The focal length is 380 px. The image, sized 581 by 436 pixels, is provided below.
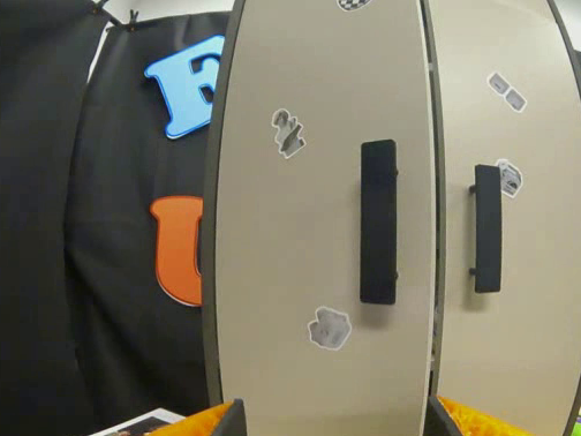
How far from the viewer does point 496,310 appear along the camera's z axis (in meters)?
0.318

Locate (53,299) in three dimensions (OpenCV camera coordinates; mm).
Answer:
(-610, 212, 771)

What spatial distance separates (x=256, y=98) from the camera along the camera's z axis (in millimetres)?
409

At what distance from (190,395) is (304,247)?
0.757m

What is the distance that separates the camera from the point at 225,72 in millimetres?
447

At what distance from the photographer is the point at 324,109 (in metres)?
0.354

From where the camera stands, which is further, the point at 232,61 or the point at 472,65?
the point at 232,61

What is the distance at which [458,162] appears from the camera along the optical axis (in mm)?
319

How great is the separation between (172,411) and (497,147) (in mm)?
1012

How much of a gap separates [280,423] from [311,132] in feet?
1.161

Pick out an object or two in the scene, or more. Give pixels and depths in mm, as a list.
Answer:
- tall shoe cabinet (317, 228): 344 mm

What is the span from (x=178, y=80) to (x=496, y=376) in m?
1.115

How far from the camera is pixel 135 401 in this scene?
0.842 meters

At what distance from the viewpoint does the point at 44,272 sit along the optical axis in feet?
2.489

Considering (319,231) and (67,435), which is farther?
(67,435)

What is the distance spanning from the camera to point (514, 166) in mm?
334

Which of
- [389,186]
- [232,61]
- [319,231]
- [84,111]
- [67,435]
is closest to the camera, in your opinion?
[389,186]

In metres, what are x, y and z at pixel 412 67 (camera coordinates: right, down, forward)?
(0.108, -0.164, 0.307)
